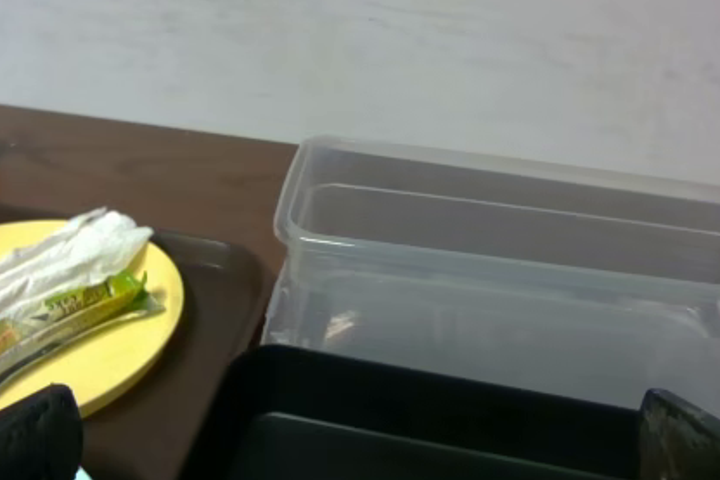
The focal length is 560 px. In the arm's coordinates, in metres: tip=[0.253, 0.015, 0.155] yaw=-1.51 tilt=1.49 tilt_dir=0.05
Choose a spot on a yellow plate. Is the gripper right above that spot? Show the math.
Yellow plate: at (106, 361)
Going straight down, the gripper lands: below the picture
Error right in the picture ≈ -0.127 m
Error up in the picture ≈ 0.171 m
Picture right, in the arm's axes = (cos(yaw), sin(yaw)) = (cos(-1.51), sin(-1.51)) = (0.061, -0.998)
Picture up, in the arm's axes = (-sin(yaw), cos(yaw)) = (0.998, 0.061)
Move = error right × picture right + error up × picture up = -0.127 × (0.061, -0.998) + 0.171 × (0.998, 0.061) = (0.163, 0.137) m
Target = tip + move = (0.253, 0.015) + (0.163, 0.137) = (0.416, 0.152) m
Distance to move = √(0.163² + 0.137²) = 0.213 m
Lined up (within 0.02 m)? 0.213 ≥ 0.02, so no
